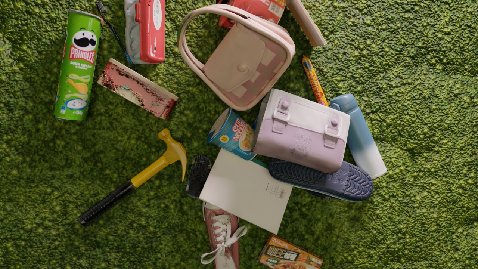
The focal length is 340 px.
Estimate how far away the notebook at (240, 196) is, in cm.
83.0
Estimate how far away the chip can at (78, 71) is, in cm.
76.1
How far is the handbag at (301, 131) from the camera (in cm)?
76.7
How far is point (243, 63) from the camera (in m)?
0.680
